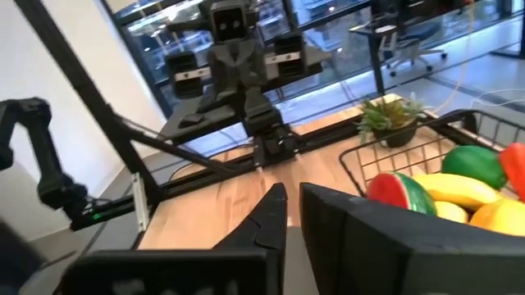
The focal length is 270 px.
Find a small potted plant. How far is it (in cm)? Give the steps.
Location: (389, 117)
Opposite edges: (389, 102), (393, 146)
Size in pixels = sqrt((393 - 389)**2 + (146 - 102)**2) = 44 px
True size ~ 9.4 cm
Distance = focal length * true size / size in pixels = 270 * 9.4 / 44 = 57.7 cm
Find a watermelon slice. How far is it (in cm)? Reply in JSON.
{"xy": [394, 189], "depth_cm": 31.5}
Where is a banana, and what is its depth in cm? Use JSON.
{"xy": [460, 189], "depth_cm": 32.3}
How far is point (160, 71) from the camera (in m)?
3.504
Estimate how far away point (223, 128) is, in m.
1.063
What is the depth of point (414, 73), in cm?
314.1
